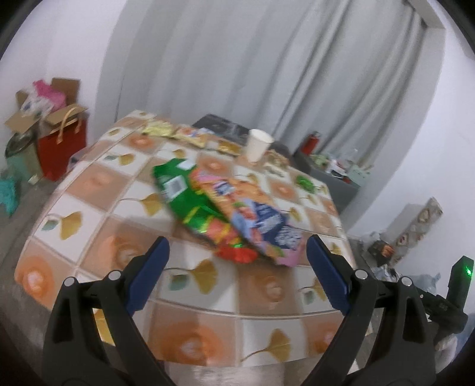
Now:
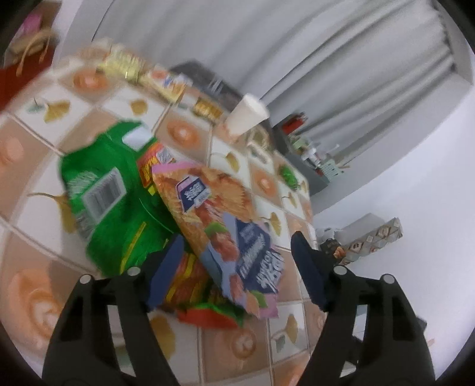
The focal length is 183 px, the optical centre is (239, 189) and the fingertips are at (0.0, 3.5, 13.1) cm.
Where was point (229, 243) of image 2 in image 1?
[248, 211]
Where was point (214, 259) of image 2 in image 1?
[239, 218]
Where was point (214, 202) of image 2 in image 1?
[238, 192]
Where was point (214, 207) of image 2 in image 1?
[238, 195]
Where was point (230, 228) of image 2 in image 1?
[249, 205]
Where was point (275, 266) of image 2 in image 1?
[293, 235]
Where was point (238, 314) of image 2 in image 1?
[261, 255]
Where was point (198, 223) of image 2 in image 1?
[228, 201]
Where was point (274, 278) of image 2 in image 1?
[292, 242]
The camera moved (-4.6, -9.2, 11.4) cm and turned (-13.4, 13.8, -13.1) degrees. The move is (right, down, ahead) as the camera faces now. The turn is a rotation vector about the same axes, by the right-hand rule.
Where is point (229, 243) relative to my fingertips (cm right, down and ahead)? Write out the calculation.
Same point in image 1: (248, 211)
Lens distortion: small
Corrected for the turn = (248, 211) rotated by (13.4, -13.8, 13.1) degrees = (203, 165)
Parallax in y = 165 - 243 = -78 px
Pixels from centre = 165 - 189 = -24 px
Depth = (focal length × move down - pixels from centre × move ahead) / parallax = (183 × (-9.2) - (-24) × 11.4) / (-78) = (-1683.6 - (-273.6)) / (-78) = -1410 / (-78) = 18.1 cm
Right of the camera ≈ -1.1 cm
Down from the camera ≈ 5.6 cm
From the fingertips = (right, down, depth) - fingertips = (-1.1, 5.6, 18.1) - (0.0, 3.5, 13.1) = (-1.1, 2.1, 5.0) cm
Between the fingers? no
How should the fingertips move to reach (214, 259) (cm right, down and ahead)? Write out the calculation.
Same point in image 1: (239, 218)
Lens distortion: small
Corrected for the turn = (239, 218) rotated by (13.4, -13.8, 13.1) degrees = (193, 169)
Parallax in y = 169 - 259 = -90 px
Pixels from centre = 169 - 189 = -20 px
Depth = (focal length × move down - pixels from centre × move ahead) / parallax = (183 × (-9.2) - (-20) × 11.4) / (-90) = (-1683.6 - (-228)) / (-90) = -1455.6 / (-90) = 16.2 cm
Right of the camera ≈ -2.4 cm
Down from the camera ≈ 6.5 cm
From the fingertips = (right, down, depth) - fingertips = (-2.4, 6.5, 16.2) - (0.0, 3.5, 13.1) = (-2.4, 3.0, 3.1) cm
Between the fingers? no
